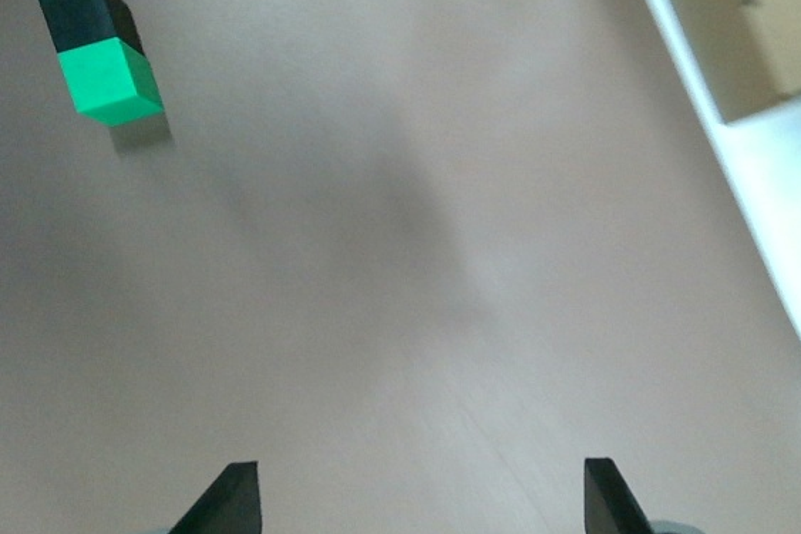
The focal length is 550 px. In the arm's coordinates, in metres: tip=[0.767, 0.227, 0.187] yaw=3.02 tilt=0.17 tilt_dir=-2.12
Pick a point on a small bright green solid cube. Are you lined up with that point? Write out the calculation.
Small bright green solid cube: pixel (108, 77)
Spot straight below the gripper: (418, 375)
Offset right in the image ≈ -0.170 m
Offset up in the image ≈ 0.175 m
Image right, in the arm's axes = (cos(yaw), sin(yaw)) = (cos(3.02), sin(3.02)) = (-0.993, 0.121)
Image up, in the arm's axes = (-sin(yaw), cos(yaw)) = (-0.121, -0.993)
Move = offset right × image right + offset up × image up = -0.170 × (-0.993, 0.121) + 0.175 × (-0.121, -0.993) = (0.148, -0.194) m
Target = tip + move = (0.767, 0.227) + (0.148, -0.194) = (0.915, 0.033) m
Distance to move = √(0.148² + (-0.194)²) = 0.244 m
Lined up (within 0.02 m)? 0.244 ≥ 0.02, so no
